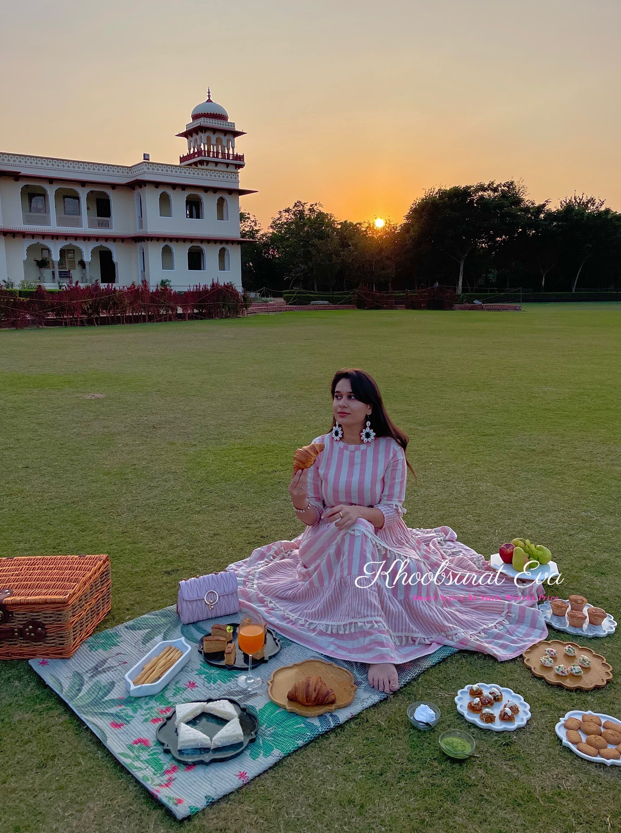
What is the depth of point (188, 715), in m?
2.658
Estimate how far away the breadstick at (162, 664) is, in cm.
295.1
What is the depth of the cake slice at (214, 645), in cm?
317.0
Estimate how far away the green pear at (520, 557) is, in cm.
383.8
